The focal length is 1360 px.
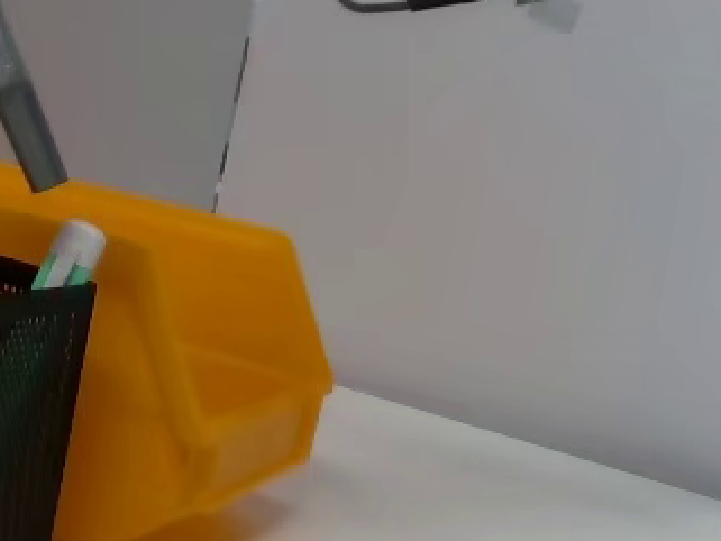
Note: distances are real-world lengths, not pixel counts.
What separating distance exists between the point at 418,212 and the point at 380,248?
3.5 centimetres

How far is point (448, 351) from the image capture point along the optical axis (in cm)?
91.1

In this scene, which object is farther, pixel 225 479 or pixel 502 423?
pixel 502 423

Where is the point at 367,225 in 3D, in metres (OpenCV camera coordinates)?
(0.005, -0.030, 0.917)

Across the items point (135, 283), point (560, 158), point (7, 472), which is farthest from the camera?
point (560, 158)

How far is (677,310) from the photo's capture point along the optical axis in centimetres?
87.3

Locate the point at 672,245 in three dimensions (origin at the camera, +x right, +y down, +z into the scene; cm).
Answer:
(19.4, -1.5, 87.1)

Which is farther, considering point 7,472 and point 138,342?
point 138,342

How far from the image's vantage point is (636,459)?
34.84 inches

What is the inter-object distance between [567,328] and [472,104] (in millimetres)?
157

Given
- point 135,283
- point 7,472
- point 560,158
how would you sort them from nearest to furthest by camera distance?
point 7,472, point 135,283, point 560,158

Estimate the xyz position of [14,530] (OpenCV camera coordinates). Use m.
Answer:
(-0.111, 0.084, 0.431)

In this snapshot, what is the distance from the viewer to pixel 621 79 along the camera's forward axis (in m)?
0.87

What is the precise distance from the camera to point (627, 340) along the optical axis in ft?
2.89

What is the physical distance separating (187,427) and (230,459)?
0.04 m

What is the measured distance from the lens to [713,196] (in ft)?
2.83

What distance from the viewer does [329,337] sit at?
0.93 m

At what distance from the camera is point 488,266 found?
2.953 ft

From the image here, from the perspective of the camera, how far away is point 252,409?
0.53 meters

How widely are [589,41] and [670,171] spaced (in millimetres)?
96

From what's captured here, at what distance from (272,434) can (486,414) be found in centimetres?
37.6

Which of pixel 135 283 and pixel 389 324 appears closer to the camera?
pixel 135 283

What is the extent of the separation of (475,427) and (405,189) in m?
0.17
